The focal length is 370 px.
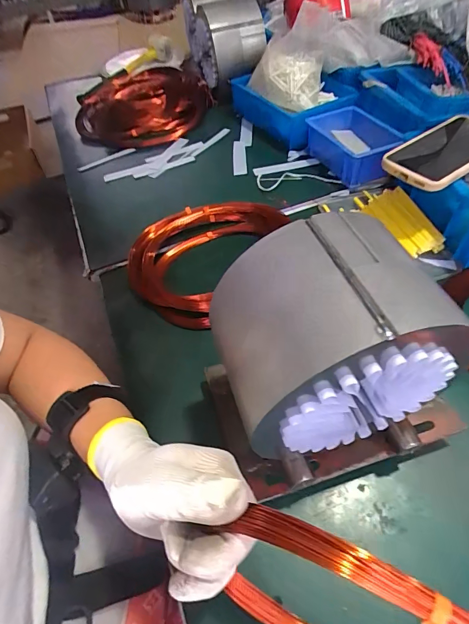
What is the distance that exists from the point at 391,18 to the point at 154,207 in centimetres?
56.3

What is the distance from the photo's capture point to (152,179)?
62.3 centimetres

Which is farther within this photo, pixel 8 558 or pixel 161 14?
pixel 161 14

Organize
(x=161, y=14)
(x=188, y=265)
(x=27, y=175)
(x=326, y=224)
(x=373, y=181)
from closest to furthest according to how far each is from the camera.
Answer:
(x=326, y=224) < (x=188, y=265) < (x=373, y=181) < (x=161, y=14) < (x=27, y=175)

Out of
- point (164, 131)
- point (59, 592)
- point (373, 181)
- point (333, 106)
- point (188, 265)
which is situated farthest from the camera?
point (164, 131)

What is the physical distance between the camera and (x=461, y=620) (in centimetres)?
15.3

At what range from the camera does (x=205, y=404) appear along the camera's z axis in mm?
379

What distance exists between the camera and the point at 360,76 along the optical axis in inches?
24.70

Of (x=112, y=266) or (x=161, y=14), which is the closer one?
(x=112, y=266)

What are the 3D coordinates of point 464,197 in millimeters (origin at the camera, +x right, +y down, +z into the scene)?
(260, -130, 419)

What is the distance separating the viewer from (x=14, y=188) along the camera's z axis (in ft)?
6.123

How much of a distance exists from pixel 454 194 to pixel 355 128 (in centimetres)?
25.9

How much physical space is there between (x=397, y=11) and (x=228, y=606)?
2.959 feet

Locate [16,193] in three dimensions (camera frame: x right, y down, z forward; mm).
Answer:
(-1104, -603, 1873)

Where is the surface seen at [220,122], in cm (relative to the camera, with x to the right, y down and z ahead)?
(-2.7, -37.5, 73.2)

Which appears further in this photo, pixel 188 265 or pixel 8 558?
pixel 188 265

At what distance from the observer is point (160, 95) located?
0.765 meters

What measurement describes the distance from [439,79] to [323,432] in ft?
2.121

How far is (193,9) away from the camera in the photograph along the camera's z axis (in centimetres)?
76.9

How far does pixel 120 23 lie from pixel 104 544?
1.432 m

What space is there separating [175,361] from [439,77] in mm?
618

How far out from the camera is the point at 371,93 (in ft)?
1.959

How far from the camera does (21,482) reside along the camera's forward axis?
0.279m
